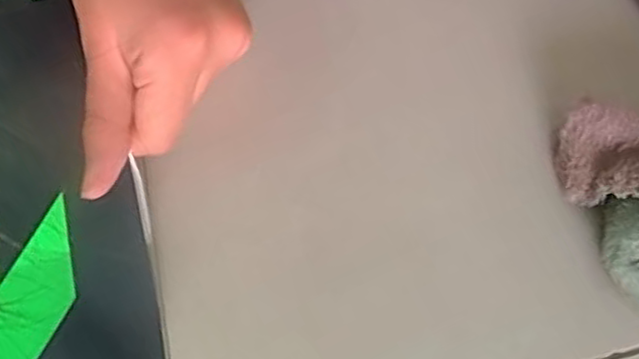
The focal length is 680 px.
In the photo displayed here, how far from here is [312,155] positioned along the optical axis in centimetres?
29.2

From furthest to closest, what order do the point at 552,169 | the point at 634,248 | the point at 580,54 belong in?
the point at 580,54 → the point at 552,169 → the point at 634,248

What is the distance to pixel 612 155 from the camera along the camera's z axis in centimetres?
27.2

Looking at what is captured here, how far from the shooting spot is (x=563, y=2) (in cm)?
33.6

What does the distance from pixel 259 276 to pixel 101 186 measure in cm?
6.9

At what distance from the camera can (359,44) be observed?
0.329 meters

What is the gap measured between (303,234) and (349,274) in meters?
0.025

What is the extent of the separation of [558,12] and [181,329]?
9.18 inches

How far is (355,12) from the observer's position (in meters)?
0.335

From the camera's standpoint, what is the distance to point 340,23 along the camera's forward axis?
13.14 inches

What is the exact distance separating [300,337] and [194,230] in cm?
6.1

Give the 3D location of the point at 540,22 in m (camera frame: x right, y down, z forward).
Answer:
(0.111, -0.079, 0.330)

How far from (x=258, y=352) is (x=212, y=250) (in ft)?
0.145

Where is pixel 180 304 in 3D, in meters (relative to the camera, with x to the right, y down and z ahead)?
(-0.053, 0.048, 0.271)

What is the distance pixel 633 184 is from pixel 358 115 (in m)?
0.118

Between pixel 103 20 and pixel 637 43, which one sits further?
pixel 637 43

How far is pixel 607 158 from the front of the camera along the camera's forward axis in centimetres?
27.3

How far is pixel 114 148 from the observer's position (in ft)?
0.864

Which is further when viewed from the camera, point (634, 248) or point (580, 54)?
point (580, 54)

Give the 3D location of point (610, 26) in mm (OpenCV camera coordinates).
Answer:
(145, -76, 327)

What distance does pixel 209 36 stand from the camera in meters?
0.250

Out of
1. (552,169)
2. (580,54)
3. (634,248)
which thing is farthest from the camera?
(580,54)

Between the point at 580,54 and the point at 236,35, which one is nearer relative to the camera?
the point at 236,35
